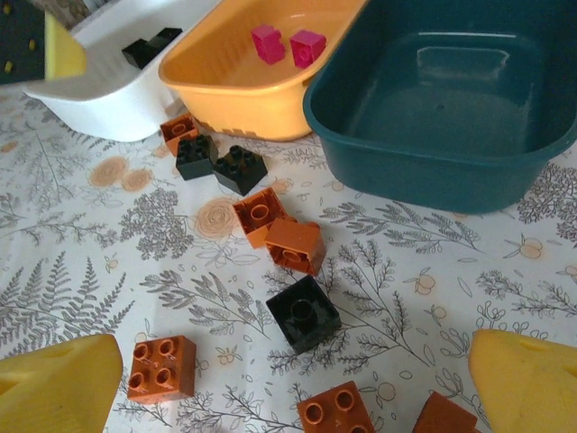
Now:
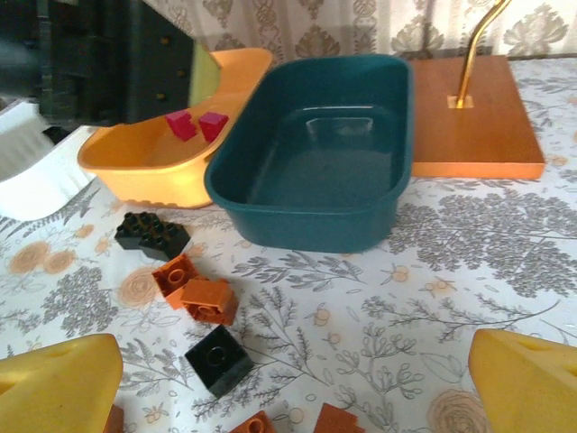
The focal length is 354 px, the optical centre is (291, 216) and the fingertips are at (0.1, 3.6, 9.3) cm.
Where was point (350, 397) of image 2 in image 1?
[455, 385]
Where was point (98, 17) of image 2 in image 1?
out of view
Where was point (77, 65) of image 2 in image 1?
out of view
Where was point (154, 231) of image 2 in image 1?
[231, 158]
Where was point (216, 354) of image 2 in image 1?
[302, 307]
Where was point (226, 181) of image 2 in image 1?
[326, 109]
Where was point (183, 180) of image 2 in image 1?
[271, 107]
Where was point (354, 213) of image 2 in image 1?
[488, 166]
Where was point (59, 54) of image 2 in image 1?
out of view
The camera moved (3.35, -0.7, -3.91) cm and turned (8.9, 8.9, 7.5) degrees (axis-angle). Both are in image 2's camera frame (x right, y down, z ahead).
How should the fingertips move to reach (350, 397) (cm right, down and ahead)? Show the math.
Match in image 1: (455, 385)
Lens distortion: small
Without the rotation = (455, 385) rotated by (-8.9, -8.9, -7.5) degrees = (427, 424)
Parallax in x = 427 - 350 = 77 px
Pixels from centre = 427 - 291 = 136 px
Depth = (focal length · move right - pixels from centre · move ahead) / parallax = (354 · 3.35 - 136 · (-3.91)) / 77 = (1185.9 - (-531.76)) / 77 = 1717.66 / 77 = 22.3 cm
Right of the camera ≈ 3.8 cm
Down from the camera ≈ 11.6 cm
From the fingertips = (right, down, depth) - fingertips = (3.8, 11.6, 22.3) - (0.1, 3.6, 9.3) = (3.7, 8.0, 13.0) cm
Between the fingers? no
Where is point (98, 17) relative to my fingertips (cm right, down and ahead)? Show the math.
Match in image 1: out of view, so can't triangulate
Depth ≈ 16.0 cm
Right of the camera = (x - centre x) · depth / focal length = (98 - 291) · 16.0 / 354 = -8.7 cm
Down from the camera = (y - centre y) · depth / focal length = (17 - 216) · 16.0 / 354 = -9.0 cm
From the fingertips = (right, down, depth) - fingertips = (-8.7, -9.0, 16.0) - (0.1, 3.6, 9.3) = (-8.8, -12.6, 6.7) cm
Between the fingers? no
